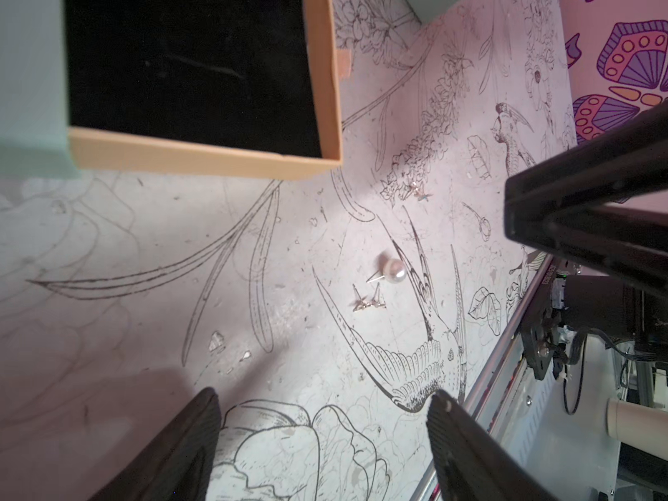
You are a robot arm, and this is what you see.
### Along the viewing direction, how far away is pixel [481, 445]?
I'd say 71mm.

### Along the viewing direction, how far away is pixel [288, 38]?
I'd say 106mm.

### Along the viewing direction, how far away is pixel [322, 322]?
I'd say 140mm.

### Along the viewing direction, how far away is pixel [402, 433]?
I'd say 181mm.

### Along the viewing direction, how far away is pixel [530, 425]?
I'd say 313mm.

